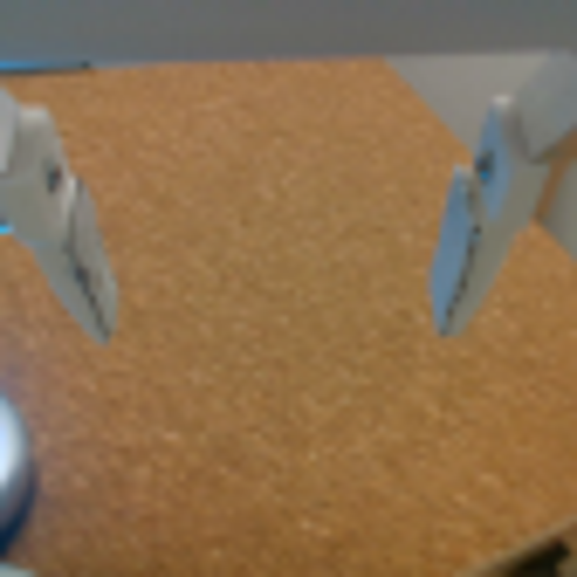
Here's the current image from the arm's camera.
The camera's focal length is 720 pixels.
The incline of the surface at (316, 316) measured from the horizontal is 0 degrees.
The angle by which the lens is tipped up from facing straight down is 43 degrees.
